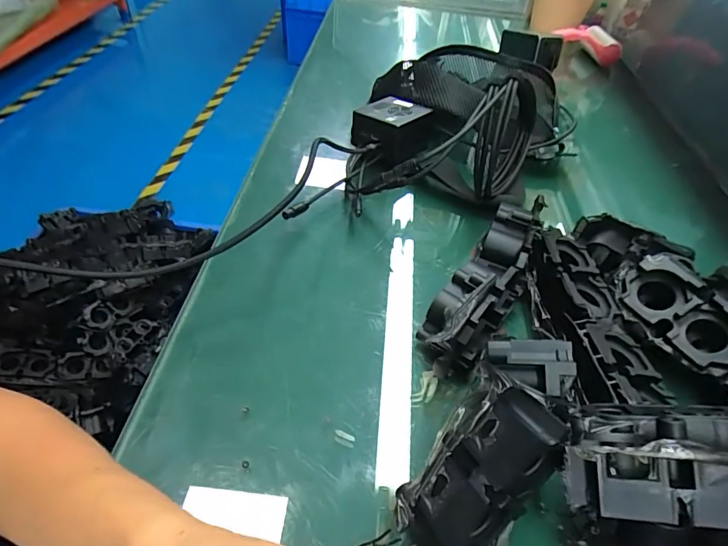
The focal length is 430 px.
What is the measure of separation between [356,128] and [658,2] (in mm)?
706

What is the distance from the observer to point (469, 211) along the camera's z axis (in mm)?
511

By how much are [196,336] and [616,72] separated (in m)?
0.99

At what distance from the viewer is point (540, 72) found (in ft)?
2.06

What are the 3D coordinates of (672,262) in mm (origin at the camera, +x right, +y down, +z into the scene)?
(258, -9, 361)

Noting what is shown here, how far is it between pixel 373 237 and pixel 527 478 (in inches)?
10.78

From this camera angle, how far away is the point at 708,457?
207mm

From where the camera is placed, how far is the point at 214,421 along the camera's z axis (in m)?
0.31

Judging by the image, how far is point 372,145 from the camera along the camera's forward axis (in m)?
0.51

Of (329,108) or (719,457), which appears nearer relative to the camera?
(719,457)

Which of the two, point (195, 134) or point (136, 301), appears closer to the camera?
point (136, 301)

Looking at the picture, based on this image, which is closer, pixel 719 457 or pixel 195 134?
pixel 719 457

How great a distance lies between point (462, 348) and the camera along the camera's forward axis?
33.6cm

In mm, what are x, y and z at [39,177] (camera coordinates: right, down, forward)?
(-1214, -357, 1616)

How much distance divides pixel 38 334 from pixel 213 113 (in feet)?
4.68

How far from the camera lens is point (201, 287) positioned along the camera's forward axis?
15.21 inches

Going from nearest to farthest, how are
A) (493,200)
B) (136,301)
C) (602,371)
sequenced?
(602,371)
(493,200)
(136,301)

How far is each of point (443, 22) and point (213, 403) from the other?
2.61m

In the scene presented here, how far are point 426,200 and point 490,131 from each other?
0.365 ft

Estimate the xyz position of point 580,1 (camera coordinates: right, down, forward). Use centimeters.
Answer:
(44.8, -56.1, 89.1)

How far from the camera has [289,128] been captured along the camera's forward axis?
0.58 meters

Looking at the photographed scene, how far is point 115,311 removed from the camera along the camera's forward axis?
825mm

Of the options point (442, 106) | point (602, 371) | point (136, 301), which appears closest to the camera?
point (602, 371)
